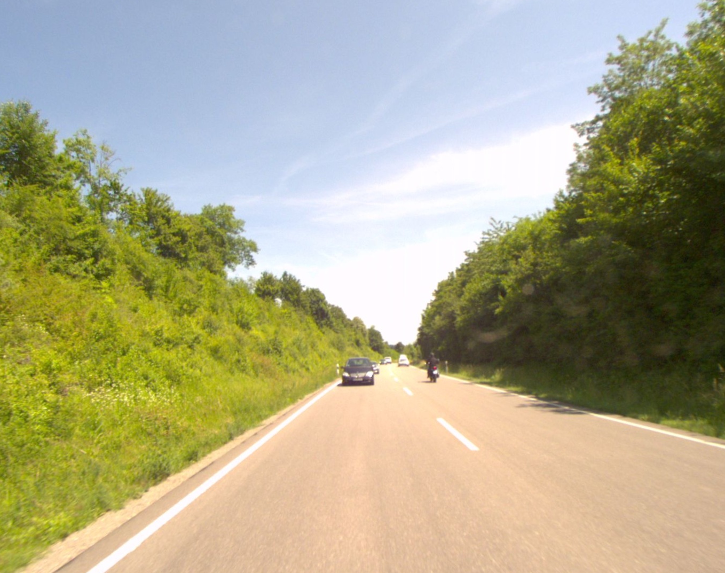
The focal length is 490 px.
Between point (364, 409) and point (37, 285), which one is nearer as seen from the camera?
point (364, 409)

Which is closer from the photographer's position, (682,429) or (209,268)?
(682,429)

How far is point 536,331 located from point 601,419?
18489 mm

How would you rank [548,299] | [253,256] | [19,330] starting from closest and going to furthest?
1. [19,330]
2. [548,299]
3. [253,256]

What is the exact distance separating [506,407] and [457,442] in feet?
21.3

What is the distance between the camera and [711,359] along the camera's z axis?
14642 millimetres

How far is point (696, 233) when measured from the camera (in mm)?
14992

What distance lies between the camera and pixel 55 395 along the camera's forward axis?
40.0 feet

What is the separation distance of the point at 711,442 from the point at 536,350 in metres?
23.0

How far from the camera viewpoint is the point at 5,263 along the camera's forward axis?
17669 millimetres

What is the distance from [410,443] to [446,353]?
6715 centimetres

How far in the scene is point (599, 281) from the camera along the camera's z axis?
2173 cm

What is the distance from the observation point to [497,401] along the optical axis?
17.1 metres

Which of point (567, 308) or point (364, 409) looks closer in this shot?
point (364, 409)

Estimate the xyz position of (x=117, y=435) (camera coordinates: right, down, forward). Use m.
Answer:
(-5.97, 3.64, 11.40)

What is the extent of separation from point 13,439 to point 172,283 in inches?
1239

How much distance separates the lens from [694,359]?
15.3m

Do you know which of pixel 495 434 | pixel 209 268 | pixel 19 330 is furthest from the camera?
pixel 209 268

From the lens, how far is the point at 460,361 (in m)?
62.4

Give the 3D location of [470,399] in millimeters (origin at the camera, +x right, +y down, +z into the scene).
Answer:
(4106, 4344, 18022)

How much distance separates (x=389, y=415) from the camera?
1396 centimetres

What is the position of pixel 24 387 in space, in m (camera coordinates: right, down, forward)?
(-7.56, 2.30, 10.68)

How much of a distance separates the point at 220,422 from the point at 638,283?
16.3m
